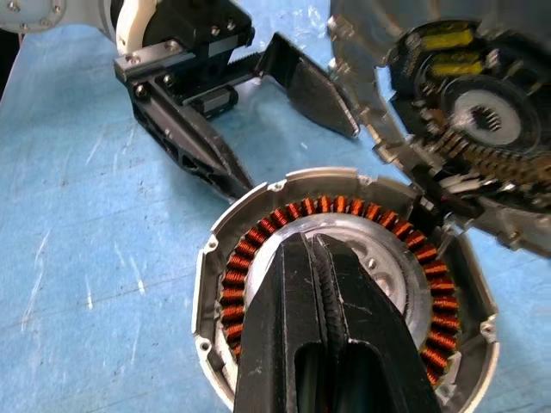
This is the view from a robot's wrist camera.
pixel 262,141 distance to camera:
19 centimetres
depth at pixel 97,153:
20 centimetres
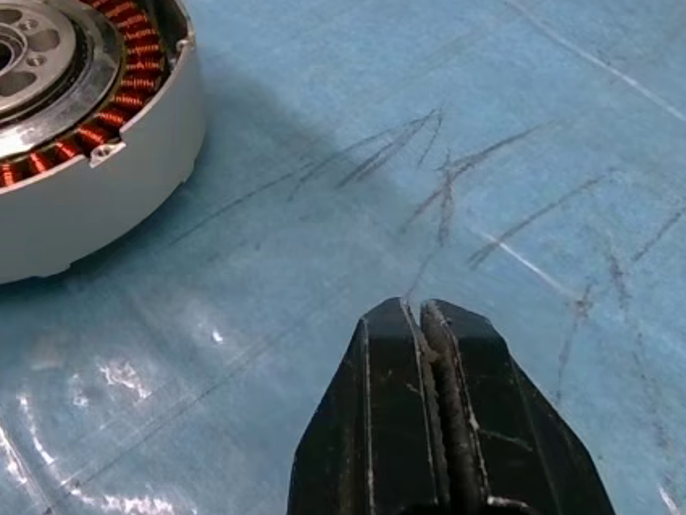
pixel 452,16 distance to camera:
20 centimetres
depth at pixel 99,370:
12 centimetres
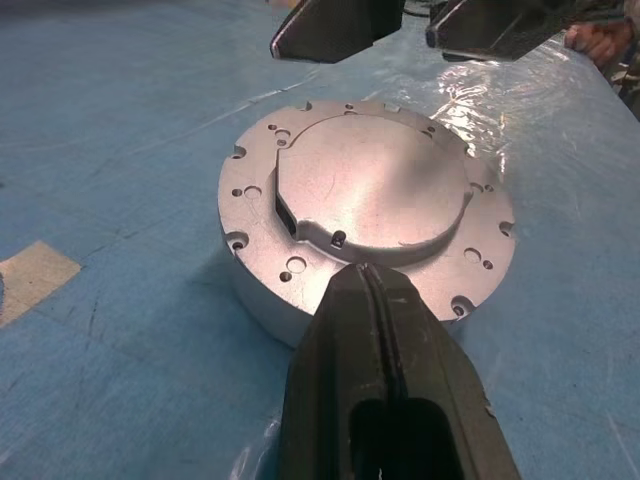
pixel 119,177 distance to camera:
18 centimetres
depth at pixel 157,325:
12 centimetres
